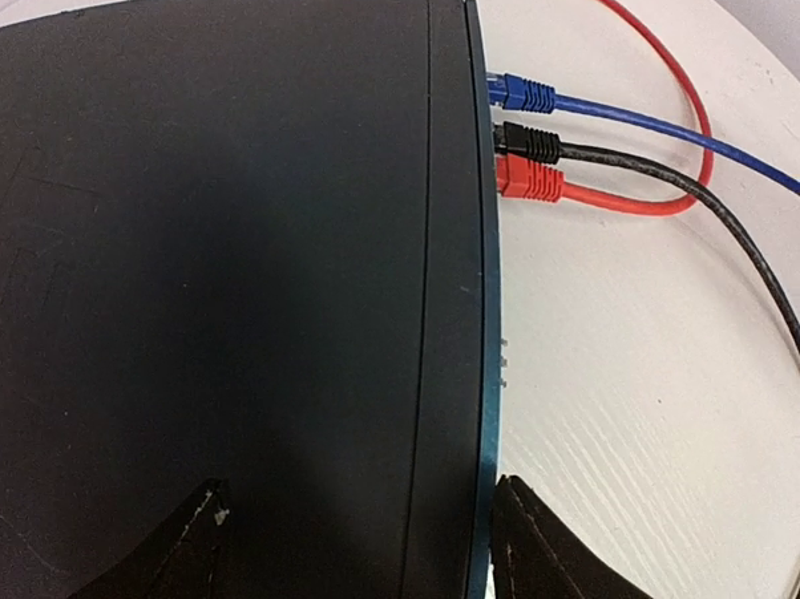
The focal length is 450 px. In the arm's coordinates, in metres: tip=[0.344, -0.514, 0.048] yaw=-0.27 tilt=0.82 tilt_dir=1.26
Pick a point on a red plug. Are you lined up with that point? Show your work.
Red plug: pixel (521, 177)
Spot straight below the gripper: (360, 505)
Offset right in the image ~ 0.054 m
Offset up in the image ~ 0.098 m
Image right, in the arm's axes = (cos(yaw), sin(yaw)) = (cos(-0.27), sin(-0.27)) = (0.964, -0.267)
Image up, in the arm's axes = (-sin(yaw), cos(yaw)) = (0.267, 0.964)
Move = offset right * image right + offset up * image up = 0.054 * (0.964, -0.267) + 0.098 * (0.267, 0.964) = (0.078, 0.080) m
Target = tip + move = (0.344, -0.514) + (0.078, 0.080) = (0.422, -0.434) m
Length of the move = sqrt(0.078**2 + 0.080**2) = 0.112 m
Lined up (within 0.02 m)? 0.112 >= 0.02, so no
